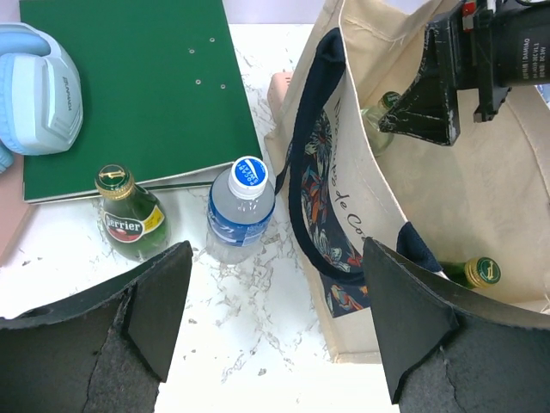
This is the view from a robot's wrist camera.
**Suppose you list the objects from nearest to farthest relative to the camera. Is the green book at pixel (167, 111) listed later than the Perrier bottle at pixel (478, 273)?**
Yes

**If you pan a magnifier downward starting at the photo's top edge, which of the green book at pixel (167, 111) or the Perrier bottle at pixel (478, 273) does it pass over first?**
The green book

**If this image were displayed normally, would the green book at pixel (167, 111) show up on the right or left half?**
Left

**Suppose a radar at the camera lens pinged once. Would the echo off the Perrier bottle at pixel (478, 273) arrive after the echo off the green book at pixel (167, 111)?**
No

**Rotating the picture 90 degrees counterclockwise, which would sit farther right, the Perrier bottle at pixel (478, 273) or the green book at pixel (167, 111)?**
The Perrier bottle

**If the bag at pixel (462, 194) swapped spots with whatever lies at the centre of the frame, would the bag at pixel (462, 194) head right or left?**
Left

